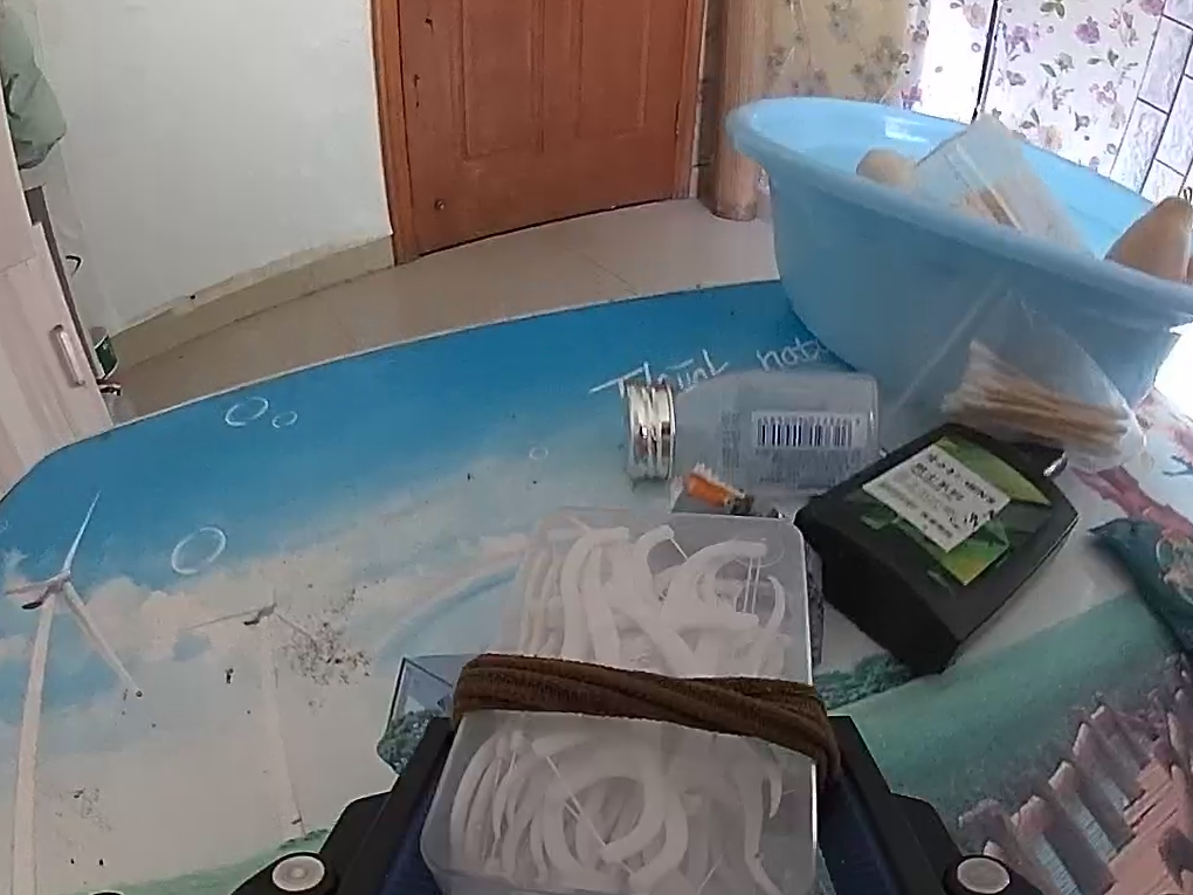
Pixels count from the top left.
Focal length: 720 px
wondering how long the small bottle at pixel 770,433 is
It's 7.9 cm long.
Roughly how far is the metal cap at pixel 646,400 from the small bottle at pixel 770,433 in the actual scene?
Approximately 3.9 cm.
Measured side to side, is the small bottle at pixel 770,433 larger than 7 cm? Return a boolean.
False
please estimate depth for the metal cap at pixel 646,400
The metal cap at pixel 646,400 sits about 21.6 cm away.
